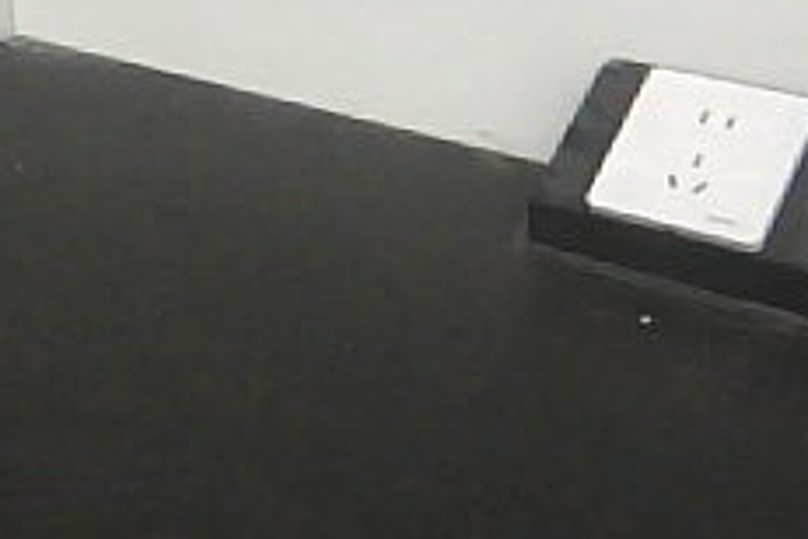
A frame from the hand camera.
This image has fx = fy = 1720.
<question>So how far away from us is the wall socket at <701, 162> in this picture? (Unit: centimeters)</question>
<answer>81.1 centimeters</answer>
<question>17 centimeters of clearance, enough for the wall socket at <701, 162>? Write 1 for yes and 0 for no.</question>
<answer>1</answer>
